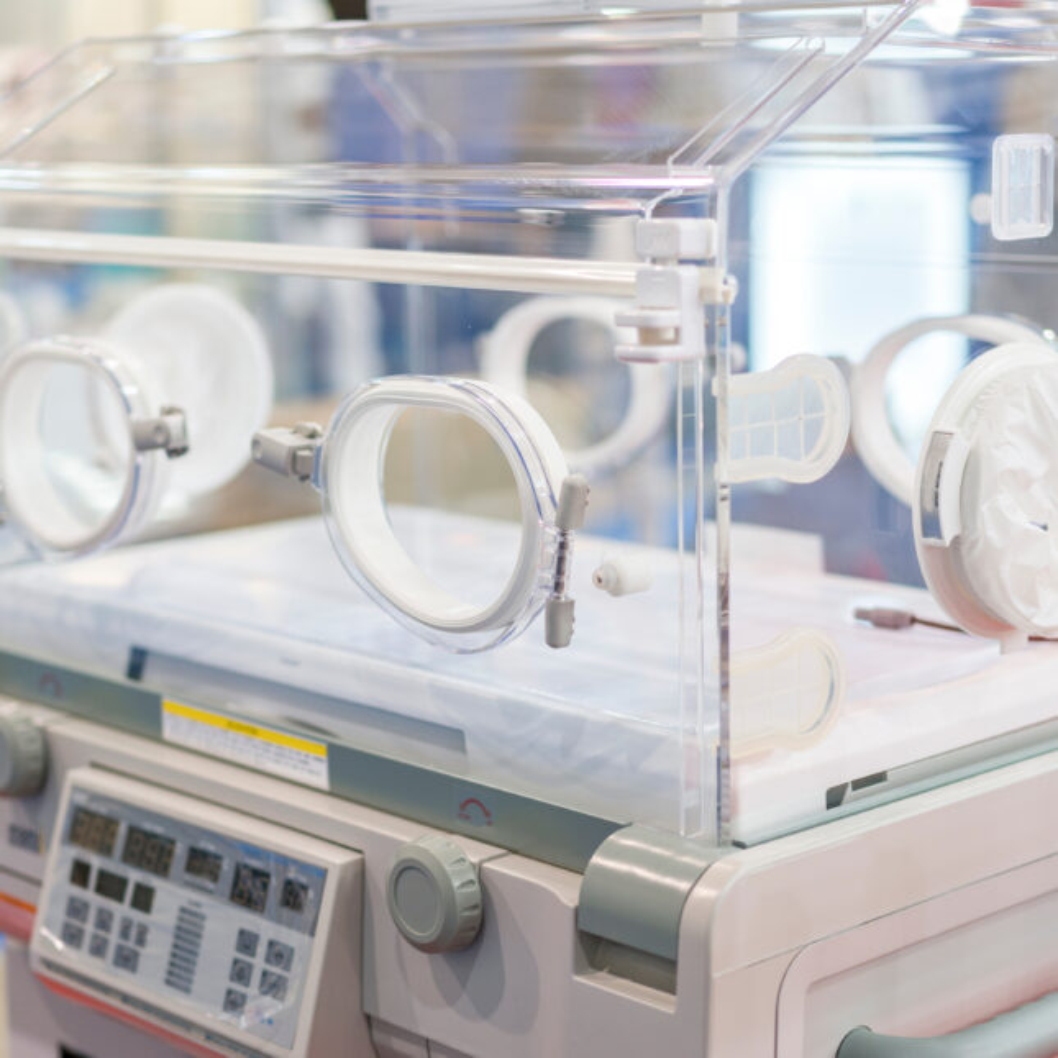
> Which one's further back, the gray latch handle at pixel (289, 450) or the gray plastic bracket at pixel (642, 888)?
The gray latch handle.
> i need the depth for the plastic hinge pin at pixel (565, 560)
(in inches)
Estimated at 64.9 inches.
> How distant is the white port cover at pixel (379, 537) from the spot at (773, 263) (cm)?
Roughly 33.7 centimetres in a straight line.
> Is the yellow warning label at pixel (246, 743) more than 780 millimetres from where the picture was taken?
yep
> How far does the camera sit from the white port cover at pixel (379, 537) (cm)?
182.5 centimetres from the camera.
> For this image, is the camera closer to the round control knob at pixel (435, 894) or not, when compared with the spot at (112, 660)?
yep
